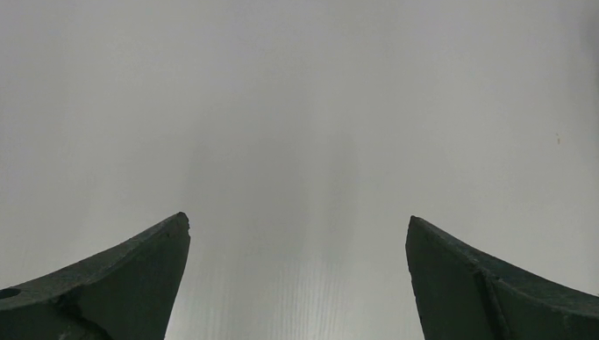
Taking depth into account, what's the distance between the spot at (x=536, y=133) and the spot at (x=191, y=149)?

about 432 mm

Would you say the spot at (x=536, y=133) or the spot at (x=150, y=273) is farther from the camera?

the spot at (x=536, y=133)

distance from camera to the spot at (x=341, y=8)?

about 456 mm

